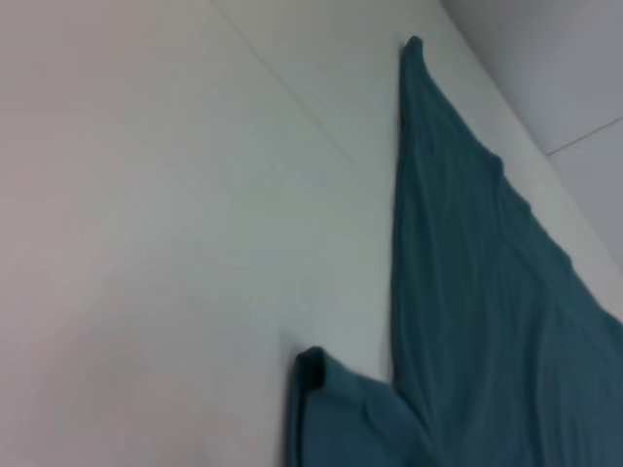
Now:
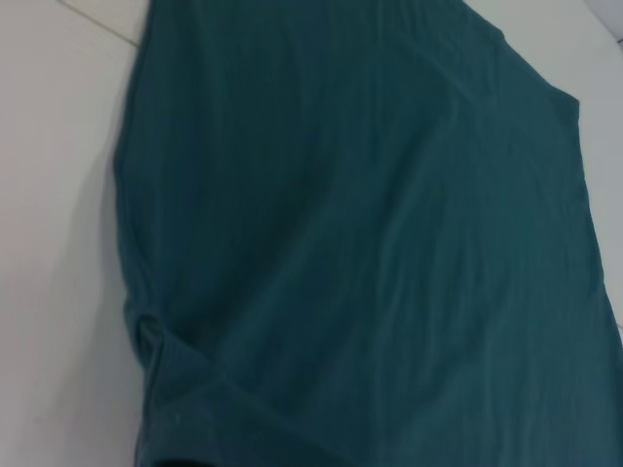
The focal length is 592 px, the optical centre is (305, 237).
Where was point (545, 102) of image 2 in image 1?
[602, 321]
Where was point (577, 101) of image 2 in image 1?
out of view
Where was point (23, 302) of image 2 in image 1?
[367, 362]
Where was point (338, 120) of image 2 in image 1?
[492, 292]
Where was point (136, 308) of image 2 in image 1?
[419, 390]
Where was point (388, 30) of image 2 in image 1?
[508, 237]
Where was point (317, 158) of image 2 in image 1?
[487, 316]
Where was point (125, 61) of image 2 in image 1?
[391, 217]
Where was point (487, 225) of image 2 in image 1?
[585, 408]
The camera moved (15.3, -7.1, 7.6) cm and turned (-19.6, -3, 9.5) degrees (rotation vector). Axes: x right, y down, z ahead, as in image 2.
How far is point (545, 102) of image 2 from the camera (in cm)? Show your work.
Match in image 1: (602, 321)
Lens distortion: small
With the camera's turn undone = (602, 321) rotated by (19.6, 3, -9.5) degrees = (643, 60)
Parallax in x = 643 - 545 = 98 px
Pixels from centre = 643 - 305 = 338 px
Depth = (focal length * move right - pixels from centre * move ahead) / parallax = (592 * 15.3 - 338 * 7.6) / 98 = (9057.6 - 2568.8) / 98 = 6488.8 / 98 = 66.2 cm
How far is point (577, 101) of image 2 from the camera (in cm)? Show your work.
Match in image 1: out of view, so can't triangulate
Estimated depth: about 70.7 cm
